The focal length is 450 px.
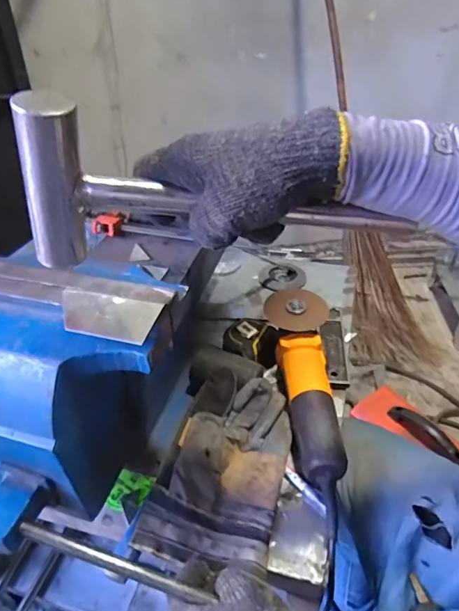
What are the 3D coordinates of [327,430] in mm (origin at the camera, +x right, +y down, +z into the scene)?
(120, 152, 544)

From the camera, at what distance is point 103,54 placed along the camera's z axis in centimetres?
141.6

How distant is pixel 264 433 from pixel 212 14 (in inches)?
54.85

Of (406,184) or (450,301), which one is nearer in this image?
(406,184)

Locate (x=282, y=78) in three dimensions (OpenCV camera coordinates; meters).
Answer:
(0.185, -0.791, 1.560)

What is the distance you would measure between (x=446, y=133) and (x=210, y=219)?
0.555 ft

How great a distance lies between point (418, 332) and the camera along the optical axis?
60.51 inches

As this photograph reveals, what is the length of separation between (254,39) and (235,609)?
159.1 cm

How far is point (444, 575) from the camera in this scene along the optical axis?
488mm

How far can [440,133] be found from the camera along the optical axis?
0.301 meters

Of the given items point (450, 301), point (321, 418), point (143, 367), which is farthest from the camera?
point (450, 301)

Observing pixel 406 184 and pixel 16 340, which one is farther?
pixel 16 340

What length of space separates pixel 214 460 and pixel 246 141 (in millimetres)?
400

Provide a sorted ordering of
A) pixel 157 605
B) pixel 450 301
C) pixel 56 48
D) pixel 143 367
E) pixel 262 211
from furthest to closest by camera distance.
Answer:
pixel 450 301, pixel 56 48, pixel 157 605, pixel 143 367, pixel 262 211

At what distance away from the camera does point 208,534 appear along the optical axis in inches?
19.30

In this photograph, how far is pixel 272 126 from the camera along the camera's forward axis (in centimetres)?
29.3

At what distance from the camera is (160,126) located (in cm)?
157.2

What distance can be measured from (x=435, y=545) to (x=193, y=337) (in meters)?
0.436

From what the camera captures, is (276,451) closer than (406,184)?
No

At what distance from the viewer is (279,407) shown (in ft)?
1.933

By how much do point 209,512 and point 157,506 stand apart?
6.1 centimetres

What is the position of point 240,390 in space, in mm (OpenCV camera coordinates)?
(15, 114, 595)

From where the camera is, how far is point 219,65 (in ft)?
4.947
